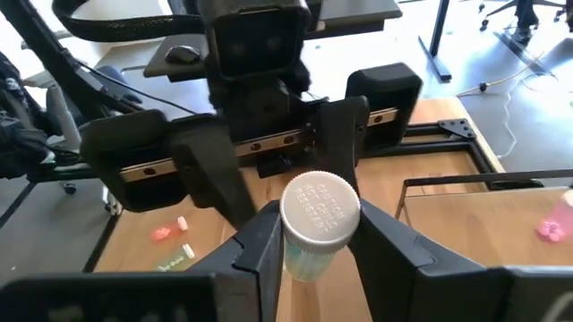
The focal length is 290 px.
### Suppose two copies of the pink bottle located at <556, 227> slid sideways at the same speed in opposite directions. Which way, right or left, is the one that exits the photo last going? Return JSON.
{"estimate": "left"}

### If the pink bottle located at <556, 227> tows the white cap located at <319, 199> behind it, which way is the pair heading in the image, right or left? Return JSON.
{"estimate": "right"}

